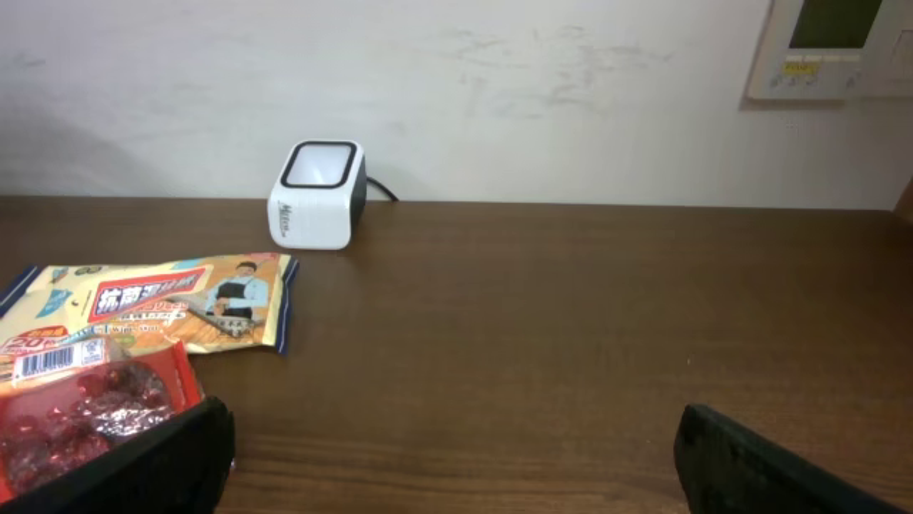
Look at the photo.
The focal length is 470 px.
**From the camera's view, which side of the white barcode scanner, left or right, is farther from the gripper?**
left

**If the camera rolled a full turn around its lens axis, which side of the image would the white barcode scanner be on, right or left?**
left

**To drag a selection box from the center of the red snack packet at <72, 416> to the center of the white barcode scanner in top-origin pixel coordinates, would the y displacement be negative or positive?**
negative

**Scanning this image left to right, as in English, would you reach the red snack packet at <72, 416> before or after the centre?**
before

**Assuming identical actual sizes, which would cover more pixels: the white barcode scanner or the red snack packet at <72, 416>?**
the red snack packet

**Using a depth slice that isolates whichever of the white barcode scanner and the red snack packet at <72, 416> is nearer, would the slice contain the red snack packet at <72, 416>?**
yes

